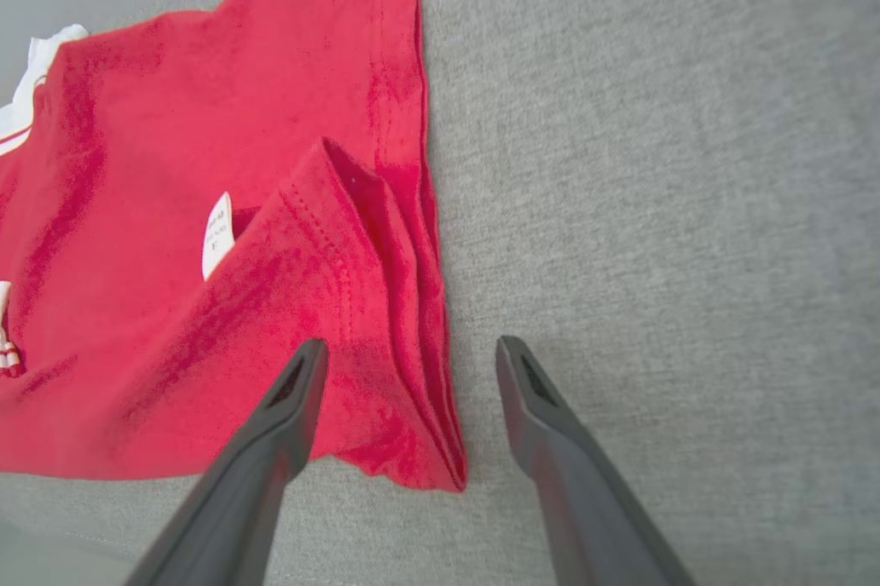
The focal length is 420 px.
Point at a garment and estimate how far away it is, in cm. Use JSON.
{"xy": [214, 135], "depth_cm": 17.5}
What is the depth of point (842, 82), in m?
0.085
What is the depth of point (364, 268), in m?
0.121
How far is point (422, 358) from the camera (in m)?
0.119
